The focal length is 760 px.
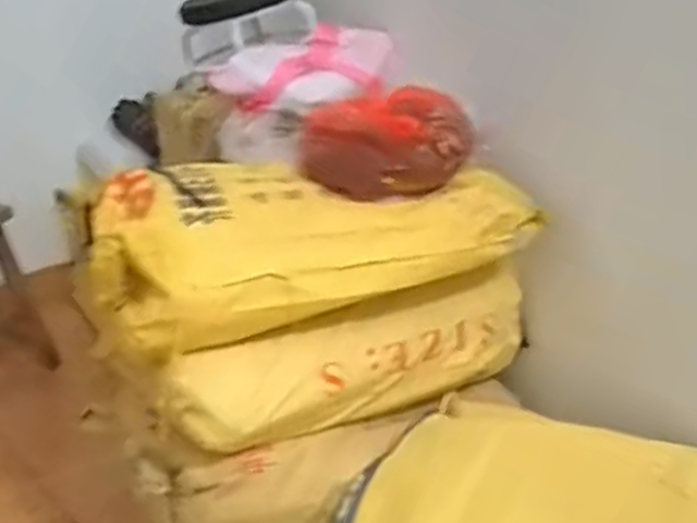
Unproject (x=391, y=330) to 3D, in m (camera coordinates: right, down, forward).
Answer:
(0.064, 0.103, 1.137)

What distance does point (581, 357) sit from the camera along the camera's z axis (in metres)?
1.20

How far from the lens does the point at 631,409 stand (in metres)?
1.12

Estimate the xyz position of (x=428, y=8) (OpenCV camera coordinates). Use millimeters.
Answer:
(144, -457, 1383)

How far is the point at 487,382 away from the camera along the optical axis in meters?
1.35

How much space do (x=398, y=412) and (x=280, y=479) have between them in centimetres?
21.4

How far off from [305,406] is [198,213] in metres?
0.31

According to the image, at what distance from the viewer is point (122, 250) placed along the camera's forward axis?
3.267 feet

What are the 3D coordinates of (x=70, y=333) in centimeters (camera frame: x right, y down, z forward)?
(-87.9, 22.9, 237.9)

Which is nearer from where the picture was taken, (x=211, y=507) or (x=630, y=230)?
(x=211, y=507)

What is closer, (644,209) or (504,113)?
(644,209)

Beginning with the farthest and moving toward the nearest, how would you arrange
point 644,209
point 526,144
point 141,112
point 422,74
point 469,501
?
point 141,112 > point 422,74 > point 526,144 > point 644,209 > point 469,501

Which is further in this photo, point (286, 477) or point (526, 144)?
point (526, 144)

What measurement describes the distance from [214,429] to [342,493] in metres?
0.25

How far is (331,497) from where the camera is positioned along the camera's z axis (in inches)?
44.02

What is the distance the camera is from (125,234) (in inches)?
39.62

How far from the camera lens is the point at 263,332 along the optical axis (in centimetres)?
102.1

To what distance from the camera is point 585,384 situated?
1.19 metres

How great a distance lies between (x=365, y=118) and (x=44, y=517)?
119.7 cm

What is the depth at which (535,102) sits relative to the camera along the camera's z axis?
49.56 inches

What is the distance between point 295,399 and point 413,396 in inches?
8.58

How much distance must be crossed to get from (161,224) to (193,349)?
0.566ft

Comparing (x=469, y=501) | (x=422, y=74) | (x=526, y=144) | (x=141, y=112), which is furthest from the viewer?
(x=141, y=112)
